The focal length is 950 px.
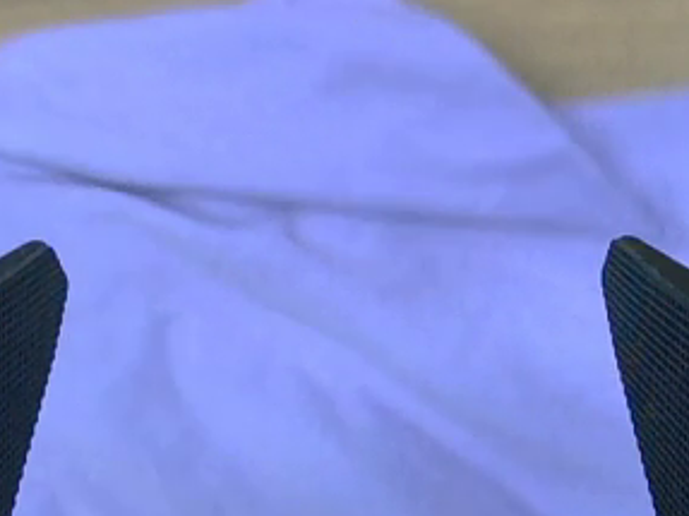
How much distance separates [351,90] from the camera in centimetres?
37.6

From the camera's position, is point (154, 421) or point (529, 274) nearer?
point (529, 274)

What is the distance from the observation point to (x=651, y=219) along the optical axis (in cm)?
33.8

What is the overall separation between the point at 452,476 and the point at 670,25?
18.4cm

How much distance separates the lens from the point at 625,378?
145 mm

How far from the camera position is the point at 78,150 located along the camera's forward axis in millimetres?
409

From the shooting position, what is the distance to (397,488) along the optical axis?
359 mm

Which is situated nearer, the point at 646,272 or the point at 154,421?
the point at 646,272

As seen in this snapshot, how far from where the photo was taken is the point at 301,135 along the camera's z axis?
1.249 ft

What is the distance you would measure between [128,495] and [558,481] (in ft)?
0.552

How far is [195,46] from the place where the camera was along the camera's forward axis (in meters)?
0.398

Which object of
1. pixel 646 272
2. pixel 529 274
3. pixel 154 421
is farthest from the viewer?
pixel 154 421

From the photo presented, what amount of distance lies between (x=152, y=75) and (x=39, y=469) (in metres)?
0.169

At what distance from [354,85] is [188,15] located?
83 millimetres

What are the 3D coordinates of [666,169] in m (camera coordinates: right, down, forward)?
(0.116, -0.032, 0.338)

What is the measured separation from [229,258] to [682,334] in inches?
11.17

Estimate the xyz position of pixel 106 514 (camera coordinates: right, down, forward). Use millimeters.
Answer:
(-94, 101, 393)

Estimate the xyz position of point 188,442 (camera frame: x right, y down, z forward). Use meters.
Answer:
(-0.061, 0.071, 0.385)

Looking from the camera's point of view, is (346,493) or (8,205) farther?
(8,205)

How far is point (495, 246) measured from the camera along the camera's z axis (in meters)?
0.354

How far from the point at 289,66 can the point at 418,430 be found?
15.3 centimetres

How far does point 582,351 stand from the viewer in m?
0.343

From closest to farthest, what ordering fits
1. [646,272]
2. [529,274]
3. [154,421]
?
[646,272] → [529,274] → [154,421]
